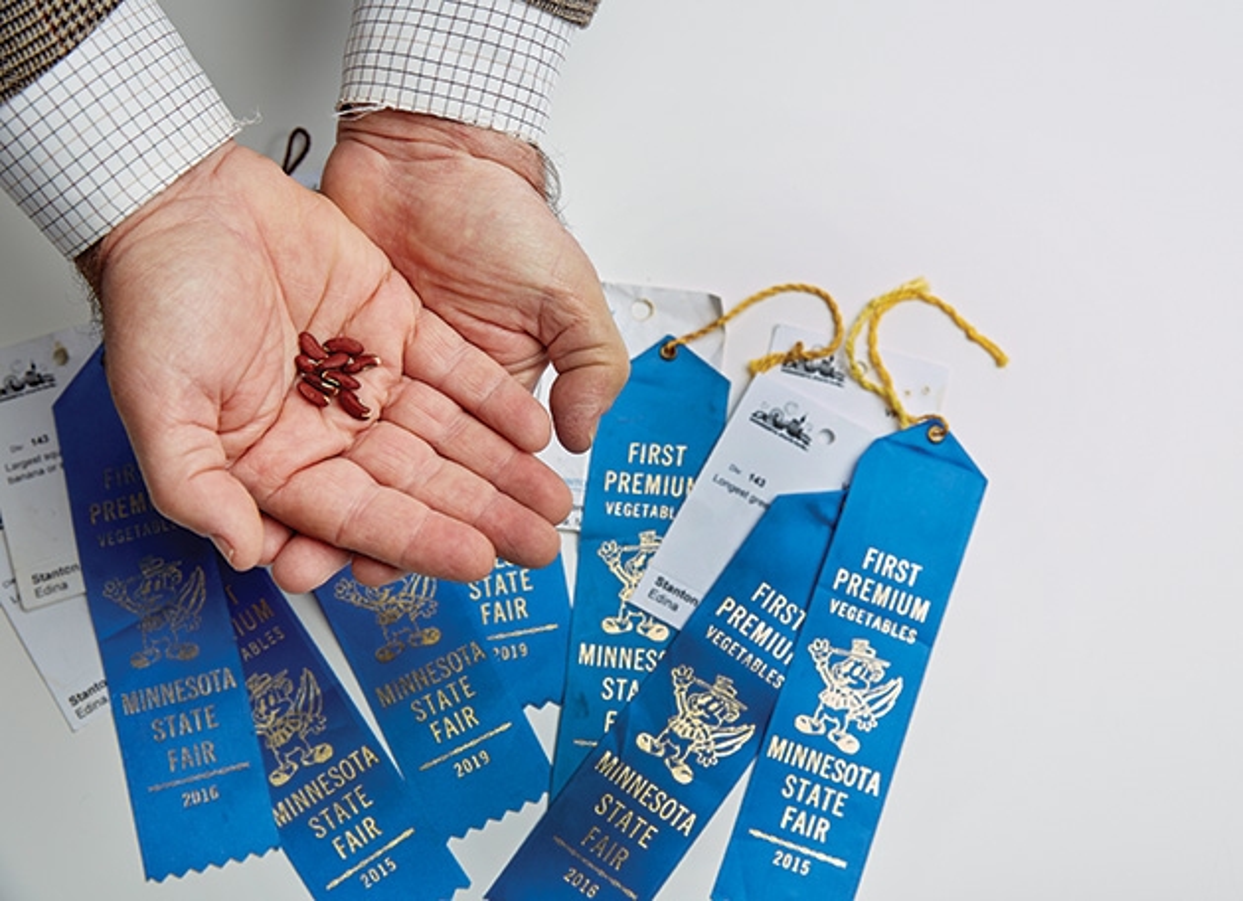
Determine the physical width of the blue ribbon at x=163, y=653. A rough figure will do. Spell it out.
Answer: fifty-one millimetres
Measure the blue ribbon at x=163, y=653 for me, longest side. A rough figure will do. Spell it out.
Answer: two hundred millimetres
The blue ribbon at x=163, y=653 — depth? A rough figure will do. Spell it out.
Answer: seven hundred sixteen millimetres
